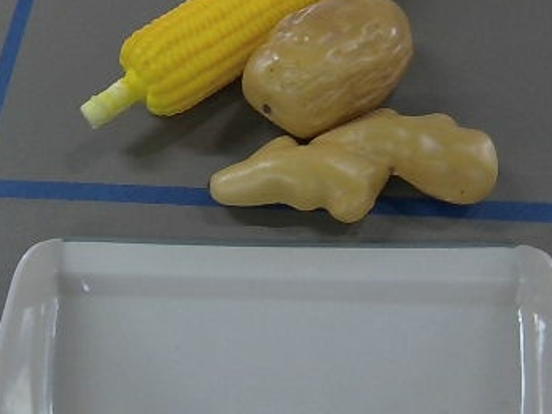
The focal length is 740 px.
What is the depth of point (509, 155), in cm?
36.5
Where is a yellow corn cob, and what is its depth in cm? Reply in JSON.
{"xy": [193, 51], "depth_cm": 36.6}
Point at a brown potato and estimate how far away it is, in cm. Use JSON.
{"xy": [334, 59], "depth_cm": 34.9}
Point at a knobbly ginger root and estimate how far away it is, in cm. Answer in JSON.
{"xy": [338, 172], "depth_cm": 34.1}
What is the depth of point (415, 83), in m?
0.393
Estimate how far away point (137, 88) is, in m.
0.371
